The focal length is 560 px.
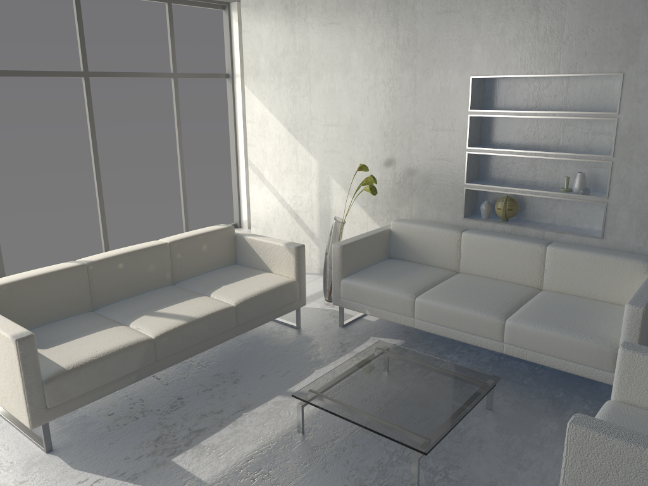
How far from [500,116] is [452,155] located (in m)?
0.43

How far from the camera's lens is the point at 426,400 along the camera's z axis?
263 cm

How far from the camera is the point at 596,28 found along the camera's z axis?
3250 millimetres

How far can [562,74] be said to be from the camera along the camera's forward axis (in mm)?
3415

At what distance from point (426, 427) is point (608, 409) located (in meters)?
0.73

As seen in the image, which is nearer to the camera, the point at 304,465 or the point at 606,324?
the point at 304,465

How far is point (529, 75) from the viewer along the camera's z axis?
11.6 ft

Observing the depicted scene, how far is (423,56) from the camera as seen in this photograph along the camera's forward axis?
13.0 ft

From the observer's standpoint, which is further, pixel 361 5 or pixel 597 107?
pixel 361 5

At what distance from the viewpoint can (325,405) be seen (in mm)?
2600

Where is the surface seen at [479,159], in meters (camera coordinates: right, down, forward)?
(1.13, -0.61, 4.08)

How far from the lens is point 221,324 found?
3.27 meters

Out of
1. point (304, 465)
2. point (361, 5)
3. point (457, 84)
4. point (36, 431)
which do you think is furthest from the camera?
point (361, 5)

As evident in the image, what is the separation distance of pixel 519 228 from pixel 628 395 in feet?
5.56

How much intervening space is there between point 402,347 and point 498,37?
2077mm

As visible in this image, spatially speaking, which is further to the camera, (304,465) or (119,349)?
(119,349)

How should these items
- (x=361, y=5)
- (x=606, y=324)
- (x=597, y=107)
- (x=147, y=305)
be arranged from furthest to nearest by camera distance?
(x=361, y=5), (x=597, y=107), (x=147, y=305), (x=606, y=324)

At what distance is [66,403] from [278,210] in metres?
2.90

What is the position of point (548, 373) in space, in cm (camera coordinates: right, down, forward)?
(130, 76, 325)

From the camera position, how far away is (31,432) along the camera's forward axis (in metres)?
2.71

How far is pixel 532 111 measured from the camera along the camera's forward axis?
3570 millimetres

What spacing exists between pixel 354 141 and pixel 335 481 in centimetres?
280

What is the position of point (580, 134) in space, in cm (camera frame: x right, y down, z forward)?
(166, -70, 362)
